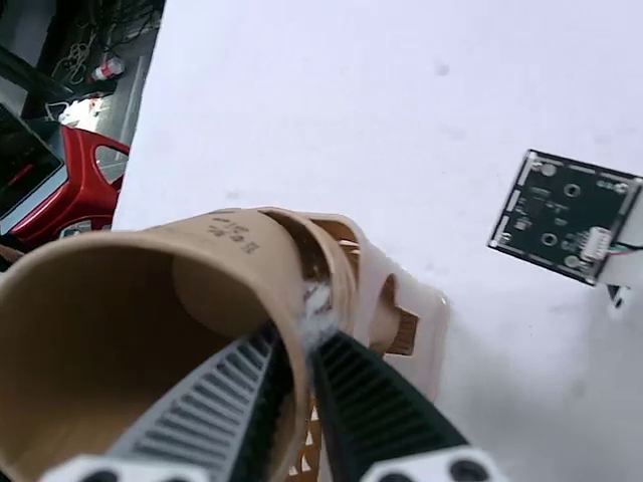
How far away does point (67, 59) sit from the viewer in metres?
2.246

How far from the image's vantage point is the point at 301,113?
42.4 cm

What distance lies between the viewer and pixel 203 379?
0.099 m

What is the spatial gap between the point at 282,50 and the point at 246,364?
420mm

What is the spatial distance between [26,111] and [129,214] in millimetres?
2120

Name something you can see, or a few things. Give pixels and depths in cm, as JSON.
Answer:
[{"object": "paper cup", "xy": [112, 332], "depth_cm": 14.1}]

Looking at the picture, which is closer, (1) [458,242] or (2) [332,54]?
(1) [458,242]

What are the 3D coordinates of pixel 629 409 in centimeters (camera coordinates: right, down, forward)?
(17.0, 9.3, 25.1)

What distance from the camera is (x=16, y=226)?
1175 millimetres

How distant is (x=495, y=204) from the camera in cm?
31.8

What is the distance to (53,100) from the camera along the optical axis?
83.46 inches

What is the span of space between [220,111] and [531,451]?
406 mm

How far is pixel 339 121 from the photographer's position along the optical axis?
0.402m

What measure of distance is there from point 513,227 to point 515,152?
0.180 meters

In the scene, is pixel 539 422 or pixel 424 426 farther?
pixel 539 422

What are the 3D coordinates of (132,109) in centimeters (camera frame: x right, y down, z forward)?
(-79.7, -55.5, 191.0)

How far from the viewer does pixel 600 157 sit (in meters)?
0.298

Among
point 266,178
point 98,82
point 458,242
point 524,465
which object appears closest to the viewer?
point 524,465
